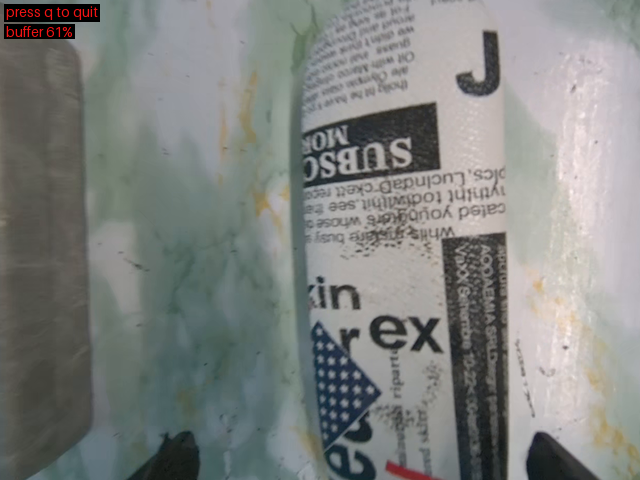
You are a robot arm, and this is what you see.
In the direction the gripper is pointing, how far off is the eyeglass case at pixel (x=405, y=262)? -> ~2 cm
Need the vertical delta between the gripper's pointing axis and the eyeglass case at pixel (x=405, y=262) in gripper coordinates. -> up by 4 cm
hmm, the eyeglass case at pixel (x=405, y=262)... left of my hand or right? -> right
